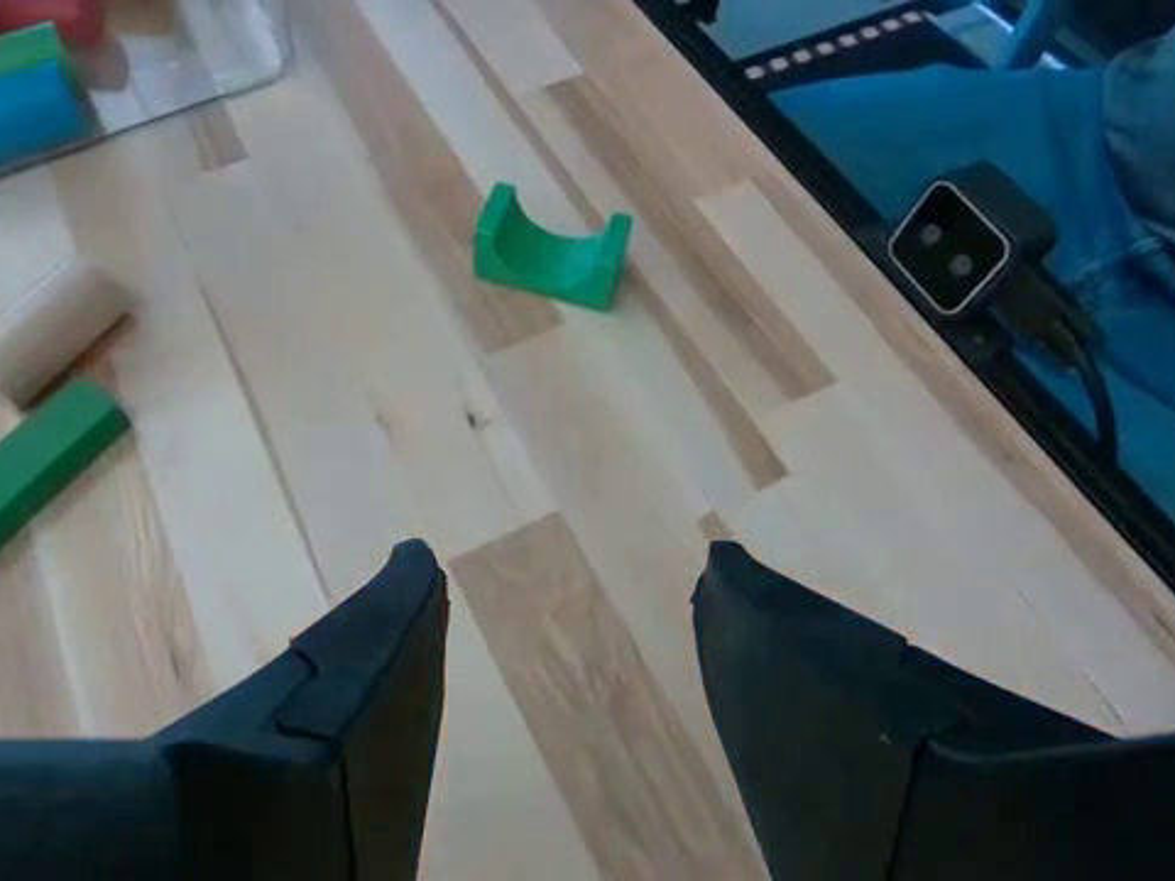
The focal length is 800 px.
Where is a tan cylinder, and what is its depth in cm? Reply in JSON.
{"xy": [23, 353], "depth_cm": 29.4}
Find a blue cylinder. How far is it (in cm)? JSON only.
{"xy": [11, 118], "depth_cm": 34.9}
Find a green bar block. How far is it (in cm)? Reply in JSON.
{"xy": [28, 468], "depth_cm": 28.2}
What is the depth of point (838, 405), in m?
0.32
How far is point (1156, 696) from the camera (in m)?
0.27
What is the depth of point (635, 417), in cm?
31.3
